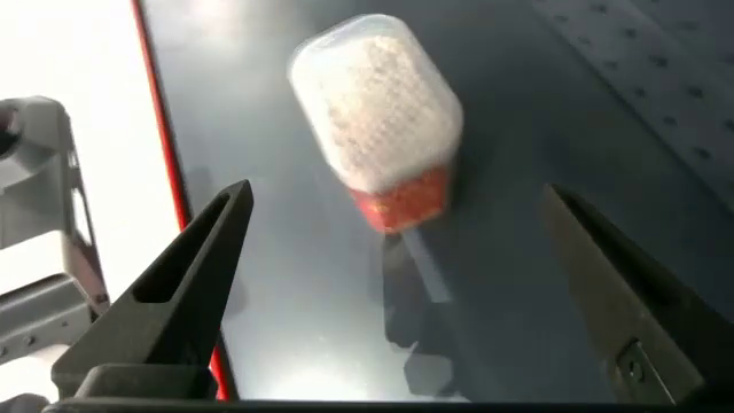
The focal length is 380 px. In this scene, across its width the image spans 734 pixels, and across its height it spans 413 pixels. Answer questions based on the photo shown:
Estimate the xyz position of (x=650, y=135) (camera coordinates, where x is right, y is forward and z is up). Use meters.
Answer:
(0.172, 0.224, 0.042)

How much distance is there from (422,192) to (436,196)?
1.8 cm

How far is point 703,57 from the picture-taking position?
183 millimetres

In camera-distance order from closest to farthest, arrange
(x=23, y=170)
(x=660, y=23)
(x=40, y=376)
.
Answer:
(x=660, y=23), (x=40, y=376), (x=23, y=170)

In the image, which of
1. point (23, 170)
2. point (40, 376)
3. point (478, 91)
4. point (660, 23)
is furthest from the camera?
point (23, 170)

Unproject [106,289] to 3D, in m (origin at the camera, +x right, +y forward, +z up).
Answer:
(-0.281, 0.404, -0.091)

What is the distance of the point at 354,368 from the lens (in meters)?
0.21

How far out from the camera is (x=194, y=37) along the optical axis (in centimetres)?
34.7

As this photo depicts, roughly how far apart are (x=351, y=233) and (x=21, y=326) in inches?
14.62

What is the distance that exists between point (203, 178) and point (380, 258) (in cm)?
15.2

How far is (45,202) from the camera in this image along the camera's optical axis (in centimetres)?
40.8

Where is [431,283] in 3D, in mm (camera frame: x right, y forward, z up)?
(39, 219, -46)

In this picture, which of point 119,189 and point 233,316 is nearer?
point 233,316

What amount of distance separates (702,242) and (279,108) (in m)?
0.28

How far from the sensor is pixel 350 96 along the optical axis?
0.614ft

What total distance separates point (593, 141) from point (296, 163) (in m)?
0.20

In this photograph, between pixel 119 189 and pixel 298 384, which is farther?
pixel 119 189

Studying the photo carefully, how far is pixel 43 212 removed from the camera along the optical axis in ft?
1.32

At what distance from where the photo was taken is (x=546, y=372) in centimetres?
19.1

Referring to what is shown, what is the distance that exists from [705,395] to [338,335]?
179 millimetres

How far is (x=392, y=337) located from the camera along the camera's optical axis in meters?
0.21

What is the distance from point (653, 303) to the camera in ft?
0.24

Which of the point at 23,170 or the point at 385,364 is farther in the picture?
the point at 23,170
